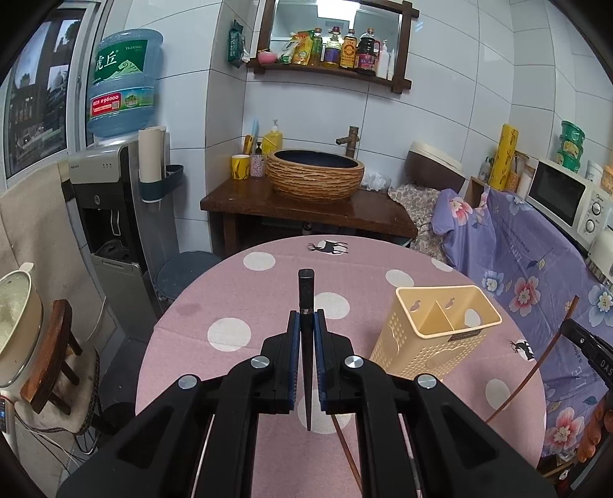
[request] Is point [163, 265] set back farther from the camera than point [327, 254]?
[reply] yes
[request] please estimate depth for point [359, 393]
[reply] Point [359, 393] lies at roughly 6.5 centimetres from the camera.
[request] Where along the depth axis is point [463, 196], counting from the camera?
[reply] Measured from the camera, point [463, 196] is 114.9 centimetres away.
